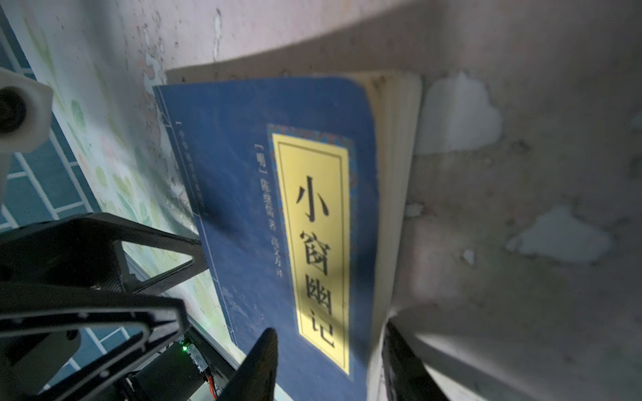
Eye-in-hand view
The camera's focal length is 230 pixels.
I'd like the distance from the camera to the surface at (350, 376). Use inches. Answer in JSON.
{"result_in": 4}

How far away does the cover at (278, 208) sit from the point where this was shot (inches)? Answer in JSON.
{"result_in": 3}

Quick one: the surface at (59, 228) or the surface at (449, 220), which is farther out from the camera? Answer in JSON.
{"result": "surface at (59, 228)"}

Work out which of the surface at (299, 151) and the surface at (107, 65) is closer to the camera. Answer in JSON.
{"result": "surface at (299, 151)"}

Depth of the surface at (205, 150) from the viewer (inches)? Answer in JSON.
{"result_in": 4}

